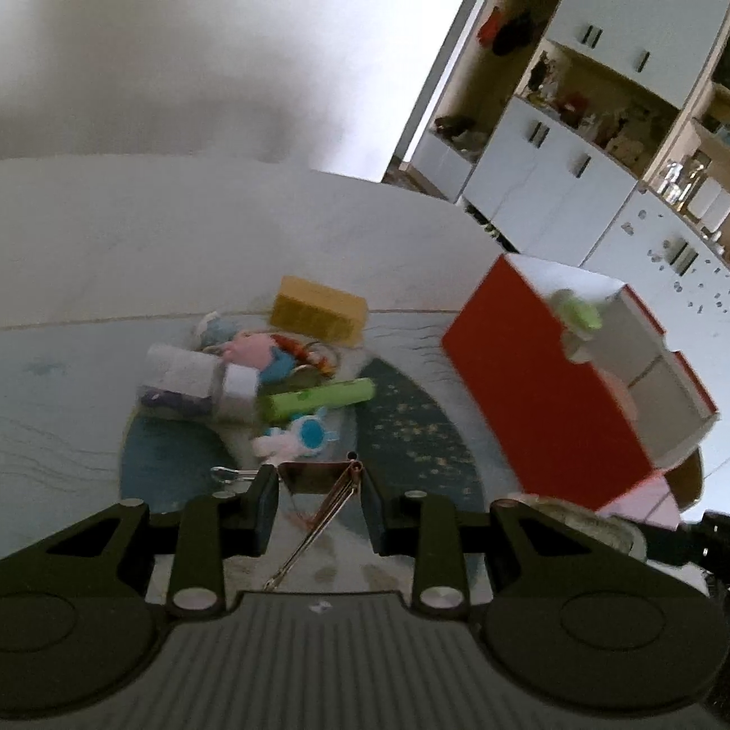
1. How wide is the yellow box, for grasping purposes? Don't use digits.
four centimetres
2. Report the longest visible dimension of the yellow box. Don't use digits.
seven centimetres
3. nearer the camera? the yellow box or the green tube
the green tube
